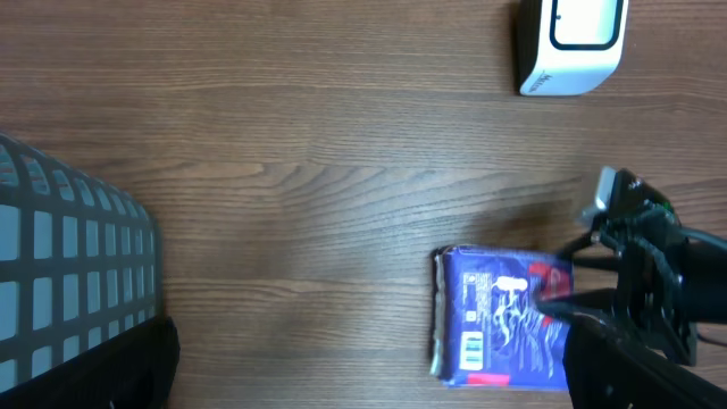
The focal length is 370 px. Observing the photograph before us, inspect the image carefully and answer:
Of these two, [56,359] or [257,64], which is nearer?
[56,359]

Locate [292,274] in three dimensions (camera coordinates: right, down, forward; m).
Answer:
(-0.078, 0.072, 0.390)

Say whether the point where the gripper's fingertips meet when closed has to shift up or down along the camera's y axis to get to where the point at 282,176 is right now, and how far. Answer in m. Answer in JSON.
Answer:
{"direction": "up", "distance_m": 0.066}

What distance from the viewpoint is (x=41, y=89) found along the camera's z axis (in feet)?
1.298

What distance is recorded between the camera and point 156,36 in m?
0.410

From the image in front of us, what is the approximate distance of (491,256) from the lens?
343mm

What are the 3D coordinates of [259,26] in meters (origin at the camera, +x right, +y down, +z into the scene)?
(-0.121, -0.205, 0.419)

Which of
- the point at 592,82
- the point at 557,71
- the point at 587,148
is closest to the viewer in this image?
the point at 557,71

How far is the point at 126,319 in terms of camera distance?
280 millimetres

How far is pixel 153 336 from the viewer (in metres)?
0.085

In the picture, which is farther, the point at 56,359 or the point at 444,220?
the point at 444,220

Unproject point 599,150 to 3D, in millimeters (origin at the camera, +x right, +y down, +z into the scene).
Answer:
(272, -65, 427)

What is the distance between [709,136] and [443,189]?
13.12 inches

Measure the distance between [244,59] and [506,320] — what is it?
1.267 feet

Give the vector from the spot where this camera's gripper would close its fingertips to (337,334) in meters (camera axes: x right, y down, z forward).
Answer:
(-0.028, 0.101, 0.291)

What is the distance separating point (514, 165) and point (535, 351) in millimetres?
198

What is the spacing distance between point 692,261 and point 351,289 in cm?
28.2

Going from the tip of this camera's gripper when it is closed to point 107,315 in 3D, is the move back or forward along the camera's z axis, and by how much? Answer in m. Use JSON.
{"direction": "forward", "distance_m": 0.158}

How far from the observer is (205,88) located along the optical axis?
1.334ft

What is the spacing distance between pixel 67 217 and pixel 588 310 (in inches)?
14.15

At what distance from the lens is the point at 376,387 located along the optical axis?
1.256 ft

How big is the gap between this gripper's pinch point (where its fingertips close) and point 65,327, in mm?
210

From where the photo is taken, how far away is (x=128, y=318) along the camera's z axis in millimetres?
284

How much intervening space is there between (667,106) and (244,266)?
52.6 centimetres

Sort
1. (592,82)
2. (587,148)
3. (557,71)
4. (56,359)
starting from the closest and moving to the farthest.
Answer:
(56,359) < (557,71) < (592,82) < (587,148)

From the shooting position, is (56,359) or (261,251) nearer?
(56,359)

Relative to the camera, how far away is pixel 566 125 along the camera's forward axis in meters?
0.428
